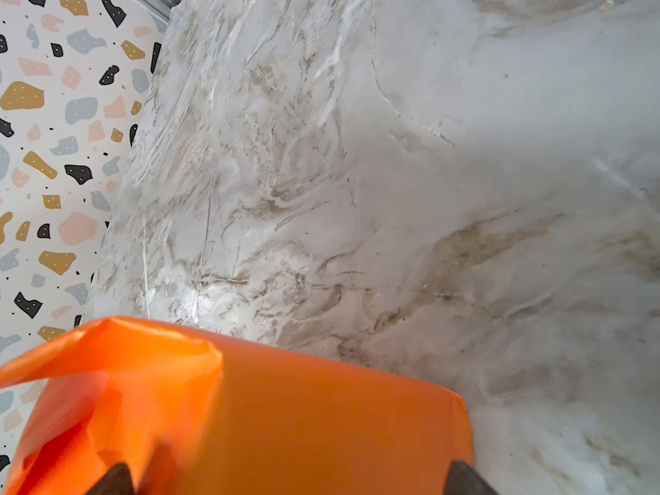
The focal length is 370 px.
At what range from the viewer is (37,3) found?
1.799 feet

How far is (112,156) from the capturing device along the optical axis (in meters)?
0.646

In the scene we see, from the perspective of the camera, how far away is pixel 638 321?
0.141 m

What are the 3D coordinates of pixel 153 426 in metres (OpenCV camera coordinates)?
(-0.043, 0.040, 0.082)

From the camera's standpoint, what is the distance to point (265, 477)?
78 millimetres

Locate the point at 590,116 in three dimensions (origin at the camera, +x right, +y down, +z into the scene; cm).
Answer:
(10.7, -5.0, 17.0)

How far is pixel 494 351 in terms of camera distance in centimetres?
16.7

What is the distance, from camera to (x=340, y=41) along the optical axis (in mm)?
297

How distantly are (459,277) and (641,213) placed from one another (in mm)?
68

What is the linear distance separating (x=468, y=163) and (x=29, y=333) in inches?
28.76

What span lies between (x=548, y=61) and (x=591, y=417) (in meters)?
0.146

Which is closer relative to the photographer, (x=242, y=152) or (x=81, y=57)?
(x=242, y=152)

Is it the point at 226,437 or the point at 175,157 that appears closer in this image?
the point at 226,437

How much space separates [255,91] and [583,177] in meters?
0.294

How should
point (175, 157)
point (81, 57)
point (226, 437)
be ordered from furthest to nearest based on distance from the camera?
1. point (81, 57)
2. point (175, 157)
3. point (226, 437)

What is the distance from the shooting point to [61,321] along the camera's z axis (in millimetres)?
613

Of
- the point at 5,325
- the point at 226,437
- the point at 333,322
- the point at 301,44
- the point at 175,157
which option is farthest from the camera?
the point at 5,325

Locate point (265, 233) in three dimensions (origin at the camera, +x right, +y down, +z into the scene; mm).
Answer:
(-54, -11, 295)

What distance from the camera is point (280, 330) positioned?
25.4 centimetres

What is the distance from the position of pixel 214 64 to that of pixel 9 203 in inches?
16.30

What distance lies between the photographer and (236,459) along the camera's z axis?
75 mm

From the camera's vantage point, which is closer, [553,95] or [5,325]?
[553,95]

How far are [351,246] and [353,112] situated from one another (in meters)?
0.093
